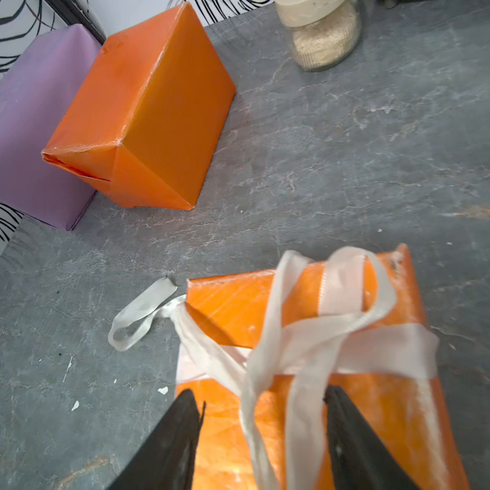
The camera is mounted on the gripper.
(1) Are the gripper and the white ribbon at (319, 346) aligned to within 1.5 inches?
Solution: Yes
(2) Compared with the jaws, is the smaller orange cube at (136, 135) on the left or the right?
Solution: Left!
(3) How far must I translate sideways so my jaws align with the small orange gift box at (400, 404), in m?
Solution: 0.055 metres right to line up with the small orange gift box at (400, 404).
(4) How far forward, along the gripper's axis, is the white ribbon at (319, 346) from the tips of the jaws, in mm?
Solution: About 29 millimetres, forward only.
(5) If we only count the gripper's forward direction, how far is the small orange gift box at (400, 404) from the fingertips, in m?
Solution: Around 0.008 metres forward.
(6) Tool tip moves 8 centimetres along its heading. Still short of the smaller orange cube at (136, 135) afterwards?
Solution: Yes
